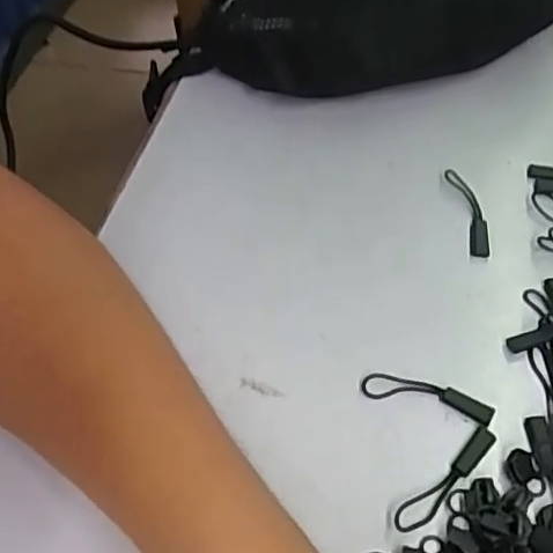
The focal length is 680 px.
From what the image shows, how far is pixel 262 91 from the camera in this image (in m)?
0.437

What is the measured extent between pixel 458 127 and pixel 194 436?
268mm

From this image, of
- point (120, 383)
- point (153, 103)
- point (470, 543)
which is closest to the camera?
point (120, 383)

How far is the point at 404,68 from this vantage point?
418 millimetres

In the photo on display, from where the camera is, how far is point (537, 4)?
1.398 feet

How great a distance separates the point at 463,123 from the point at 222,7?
0.561ft

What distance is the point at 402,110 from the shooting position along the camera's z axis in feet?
1.372

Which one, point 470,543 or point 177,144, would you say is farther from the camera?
point 177,144

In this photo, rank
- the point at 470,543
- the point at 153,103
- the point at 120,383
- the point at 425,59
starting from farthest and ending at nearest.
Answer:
1. the point at 153,103
2. the point at 425,59
3. the point at 470,543
4. the point at 120,383

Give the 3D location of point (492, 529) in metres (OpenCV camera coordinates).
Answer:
(0.086, 0.100, 0.271)

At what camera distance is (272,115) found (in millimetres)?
425

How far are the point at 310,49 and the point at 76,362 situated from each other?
0.249 m

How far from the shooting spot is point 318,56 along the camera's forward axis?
16.14 inches

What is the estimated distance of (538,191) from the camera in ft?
1.267

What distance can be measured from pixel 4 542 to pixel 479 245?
0.855ft

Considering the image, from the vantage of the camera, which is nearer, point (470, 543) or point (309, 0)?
point (470, 543)

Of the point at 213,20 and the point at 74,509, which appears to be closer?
the point at 74,509

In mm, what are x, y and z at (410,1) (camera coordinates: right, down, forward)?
(80, -165, 394)

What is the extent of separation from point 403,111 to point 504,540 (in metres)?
0.256

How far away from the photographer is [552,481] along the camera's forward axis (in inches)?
11.36

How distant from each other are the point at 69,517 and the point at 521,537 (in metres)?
0.180

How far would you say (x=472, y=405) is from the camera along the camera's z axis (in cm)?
31.0

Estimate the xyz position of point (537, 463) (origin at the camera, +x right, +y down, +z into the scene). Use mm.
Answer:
(111, 80, 288)
